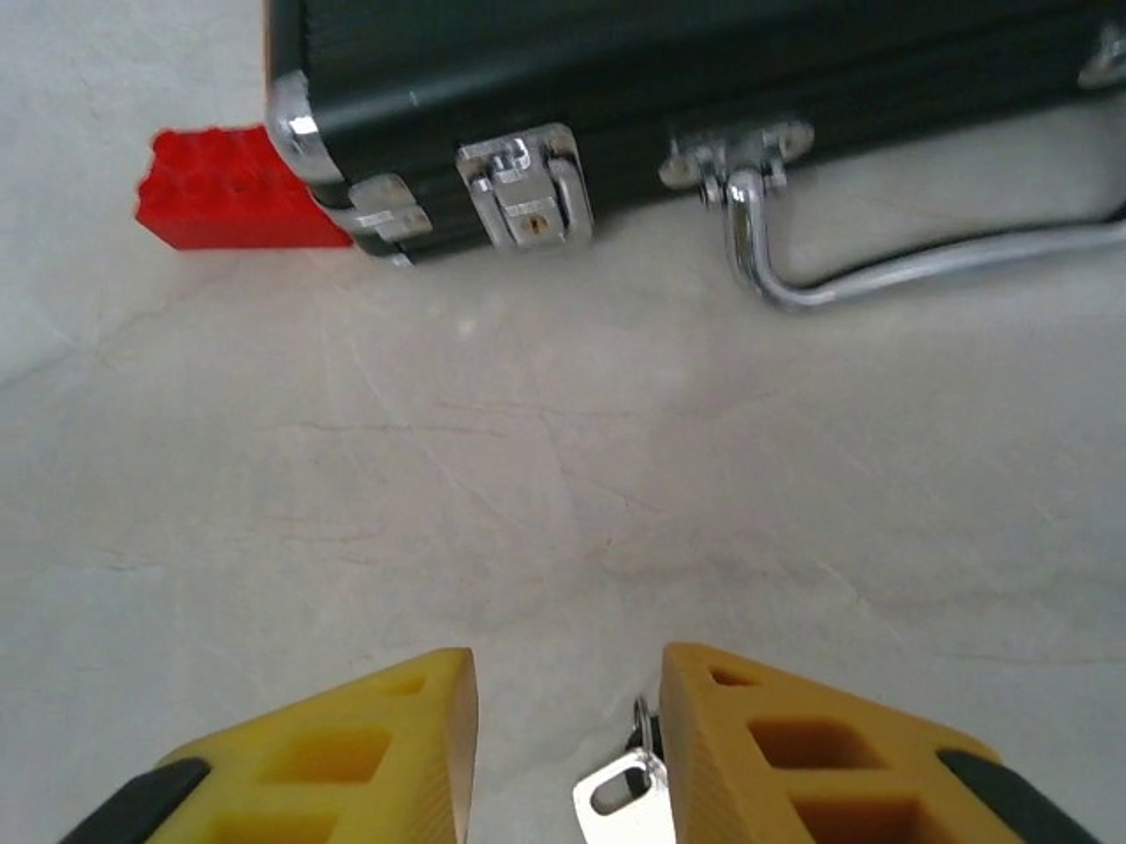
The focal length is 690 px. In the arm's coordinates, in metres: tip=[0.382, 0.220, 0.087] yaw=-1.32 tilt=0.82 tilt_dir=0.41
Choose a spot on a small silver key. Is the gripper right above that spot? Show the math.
Small silver key: at (613, 793)
Spot straight below the gripper: (618, 679)
Gap right in the image ~ -0.003 m
Gap up in the image ~ -0.024 m
Image right, in the arm's axes = (cos(yaw), sin(yaw)) = (cos(-1.32), sin(-1.32)) = (0.248, -0.969)
Image up, in the arm's axes = (-sin(yaw), cos(yaw)) = (0.969, 0.248)
Move = gap right * image right + gap up * image up = -0.003 * (0.248, -0.969) + (-0.024) * (0.969, 0.248) = (-0.024, -0.003) m
Target = tip + move = (0.382, 0.220) + (-0.024, -0.003) = (0.358, 0.217) m
Distance to move = sqrt((-0.024)**2 + (-0.003)**2) = 0.024 m
Lined up (within 0.02 m)? 0.024 >= 0.02, so no
